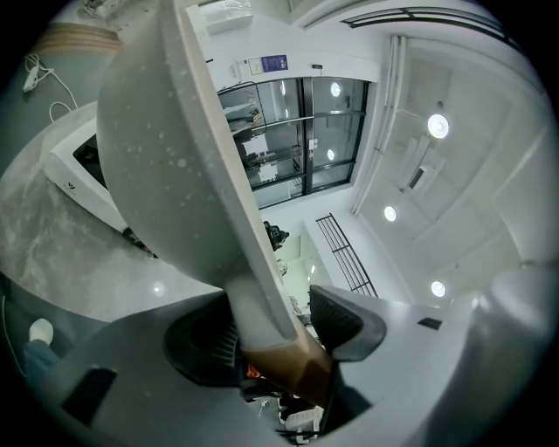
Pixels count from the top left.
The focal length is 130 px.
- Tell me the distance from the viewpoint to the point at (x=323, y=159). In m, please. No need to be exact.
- 3.21 meters
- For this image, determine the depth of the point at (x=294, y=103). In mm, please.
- 1942 millimeters
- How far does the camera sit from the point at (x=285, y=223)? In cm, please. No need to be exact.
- 452 centimeters
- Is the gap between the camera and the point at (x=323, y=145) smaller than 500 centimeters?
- Yes
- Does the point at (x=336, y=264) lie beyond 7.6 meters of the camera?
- No
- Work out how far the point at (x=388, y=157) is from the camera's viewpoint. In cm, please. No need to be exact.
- 274 centimeters
